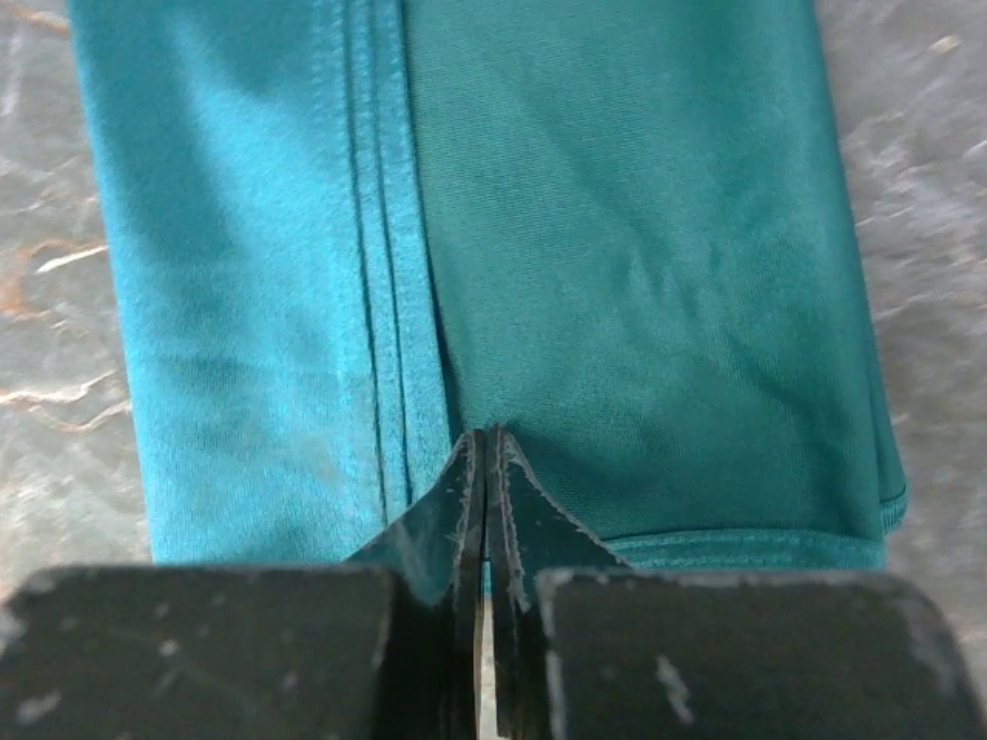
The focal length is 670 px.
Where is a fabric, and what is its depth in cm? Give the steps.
Position in the image: (614, 147)
Opposite edges: (116, 283), (862, 283)
Size in pixels = 862 - 116 = 746 px
True size ≈ 16.7 cm
Distance from the camera = focal length · true size / size in pixels = 670 · 16.7 / 746 = 15.0 cm
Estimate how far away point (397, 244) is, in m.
0.147
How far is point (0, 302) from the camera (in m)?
0.175
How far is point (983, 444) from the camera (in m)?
0.137
